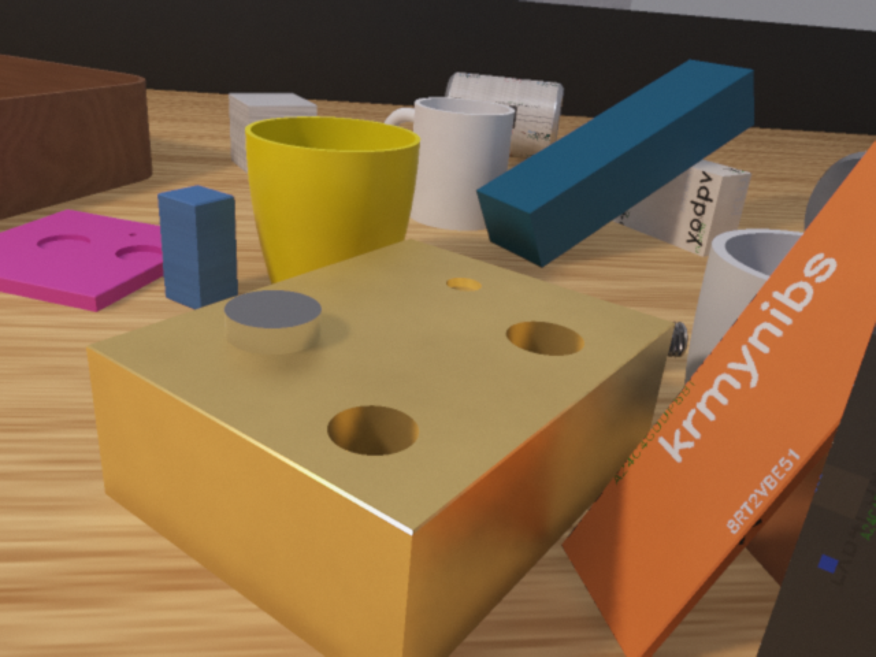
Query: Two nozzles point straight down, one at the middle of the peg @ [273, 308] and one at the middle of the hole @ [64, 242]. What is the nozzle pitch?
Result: 0.241 m
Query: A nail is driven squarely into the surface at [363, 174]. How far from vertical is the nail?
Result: 88 degrees
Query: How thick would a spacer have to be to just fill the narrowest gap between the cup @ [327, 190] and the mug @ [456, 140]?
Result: 0.094 m
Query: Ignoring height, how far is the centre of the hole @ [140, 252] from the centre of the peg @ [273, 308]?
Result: 0.209 m
